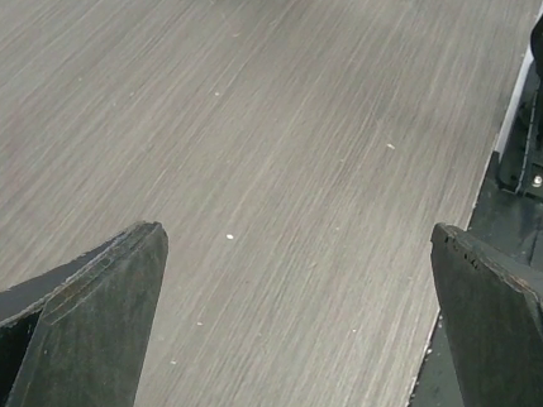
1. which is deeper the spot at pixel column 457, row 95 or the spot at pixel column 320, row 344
the spot at pixel column 457, row 95
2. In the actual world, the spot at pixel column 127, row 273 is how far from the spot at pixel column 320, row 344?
30.3 centimeters
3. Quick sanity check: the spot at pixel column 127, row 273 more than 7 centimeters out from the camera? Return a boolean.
true
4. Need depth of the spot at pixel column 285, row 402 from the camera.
37.8 centimeters
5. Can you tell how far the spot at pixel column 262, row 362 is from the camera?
39.3 centimeters
